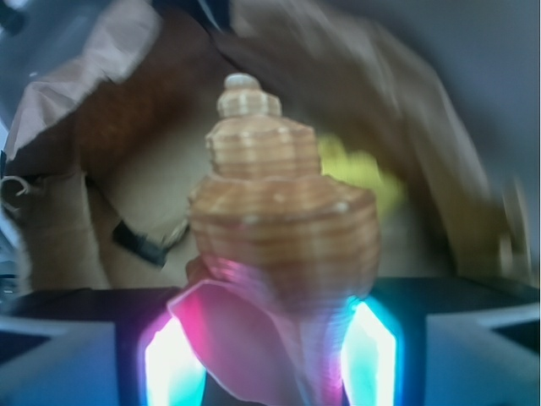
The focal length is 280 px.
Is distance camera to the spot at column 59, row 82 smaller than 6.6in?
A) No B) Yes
B) Yes
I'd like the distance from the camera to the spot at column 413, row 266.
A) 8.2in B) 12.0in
A) 8.2in
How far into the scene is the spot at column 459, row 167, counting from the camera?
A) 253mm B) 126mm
B) 126mm
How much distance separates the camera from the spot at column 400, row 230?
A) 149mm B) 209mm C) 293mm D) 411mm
B) 209mm
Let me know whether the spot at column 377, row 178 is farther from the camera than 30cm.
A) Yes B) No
B) No
